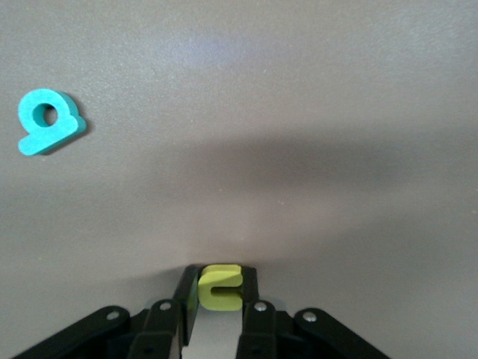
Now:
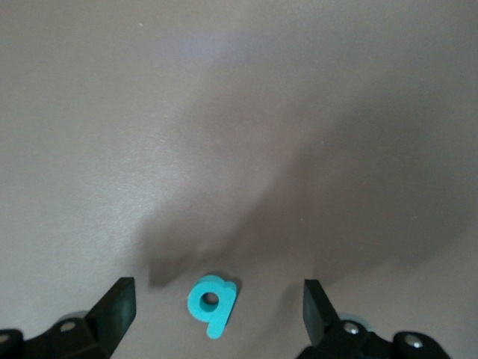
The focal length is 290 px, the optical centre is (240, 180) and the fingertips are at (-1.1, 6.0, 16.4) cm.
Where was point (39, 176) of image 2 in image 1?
out of view
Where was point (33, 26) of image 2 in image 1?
out of view
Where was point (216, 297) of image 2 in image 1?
[56, 118]
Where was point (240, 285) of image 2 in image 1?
[90, 128]
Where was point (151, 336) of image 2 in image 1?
out of view
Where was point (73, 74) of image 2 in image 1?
out of view
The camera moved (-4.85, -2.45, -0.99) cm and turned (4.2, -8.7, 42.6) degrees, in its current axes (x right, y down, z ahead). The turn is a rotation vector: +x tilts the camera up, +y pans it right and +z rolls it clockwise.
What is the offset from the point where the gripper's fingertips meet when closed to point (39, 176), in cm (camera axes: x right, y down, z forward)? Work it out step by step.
Same point in image 1: out of view, so can't triangulate
Depth: about 15.9 cm
Right of the camera: about -11.2 cm
Down from the camera: about -0.3 cm
From the fingertips = (right, down, depth) - fingertips = (-11.2, -0.3, 15.9) - (-1.1, 6.0, 16.4) = (-10.1, -6.3, -0.5) cm
Between the fingers? no
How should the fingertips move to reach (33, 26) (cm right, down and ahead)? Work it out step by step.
Same point in image 1: out of view, so can't triangulate
Depth: about 14.9 cm
Right of the camera: about -10.8 cm
Down from the camera: about -8.0 cm
From the fingertips = (right, down, depth) - fingertips = (-10.8, -8.0, 14.9) - (-1.1, 6.0, 16.4) = (-9.7, -14.0, -1.5) cm
Between the fingers? no
